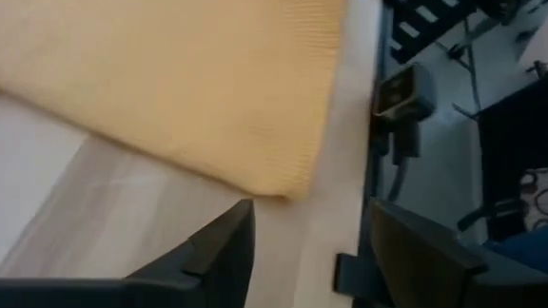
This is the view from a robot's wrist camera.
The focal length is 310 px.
Of the two, pixel (232, 259) and pixel (88, 24), which is closest to the camera?
=> pixel (232, 259)
distance camera pixel (276, 160)
I need it in cm. Leave out the unit.
=> 21.3
Judging from the image, how far is pixel (16, 248) from pixel (359, 104), in cm? Leave out the unit.
=> 25.9
Pixel (359, 104) is how far from the camera, in cm? Leave out the unit.
=> 28.7
Between pixel (232, 259) and pixel (88, 24), what's the distance, in cm? Leave out the unit.
=> 17.9
Please tell me whether pixel (16, 248) or pixel (161, 243) is farther from the camera.
=> pixel (161, 243)
